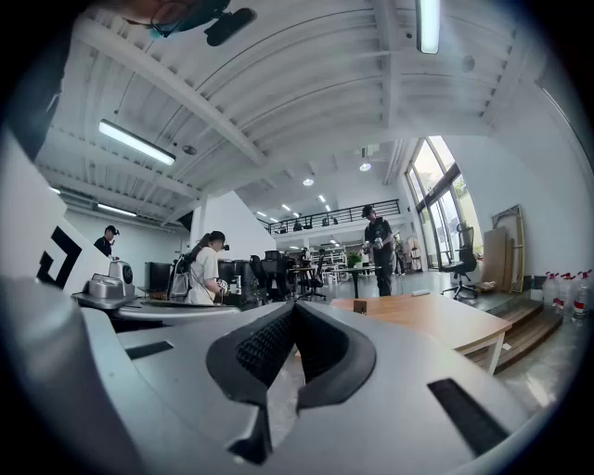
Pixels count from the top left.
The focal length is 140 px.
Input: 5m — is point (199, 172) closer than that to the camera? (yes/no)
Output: Yes
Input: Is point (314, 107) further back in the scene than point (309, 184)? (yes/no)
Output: No
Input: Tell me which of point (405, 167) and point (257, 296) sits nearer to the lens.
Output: Point (257, 296)
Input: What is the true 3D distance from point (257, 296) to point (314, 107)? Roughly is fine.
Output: 2.4m
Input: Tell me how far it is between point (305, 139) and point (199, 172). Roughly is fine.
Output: 2.0m
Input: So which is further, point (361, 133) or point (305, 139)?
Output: Point (305, 139)
